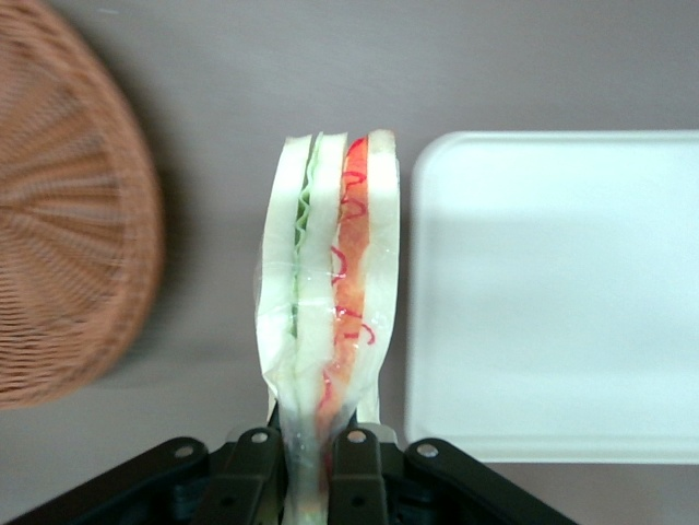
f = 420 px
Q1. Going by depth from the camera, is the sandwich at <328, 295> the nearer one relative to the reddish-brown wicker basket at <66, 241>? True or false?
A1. true

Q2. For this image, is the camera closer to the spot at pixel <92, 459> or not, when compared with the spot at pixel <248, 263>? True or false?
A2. false

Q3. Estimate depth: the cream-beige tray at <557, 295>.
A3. 12.8 inches

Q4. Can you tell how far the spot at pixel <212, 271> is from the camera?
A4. 12.8 inches

